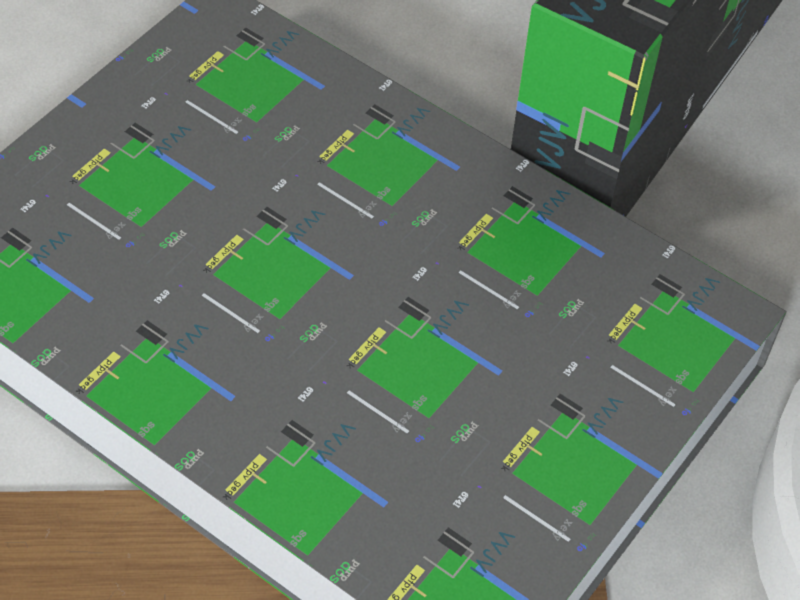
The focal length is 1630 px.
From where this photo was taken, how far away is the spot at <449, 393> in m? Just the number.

0.459

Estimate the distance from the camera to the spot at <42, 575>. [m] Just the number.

0.454

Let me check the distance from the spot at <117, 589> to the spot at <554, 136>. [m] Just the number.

0.187

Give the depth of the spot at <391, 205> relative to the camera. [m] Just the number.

0.497

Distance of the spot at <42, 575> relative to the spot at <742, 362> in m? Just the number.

0.207

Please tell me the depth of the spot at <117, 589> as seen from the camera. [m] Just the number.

0.453

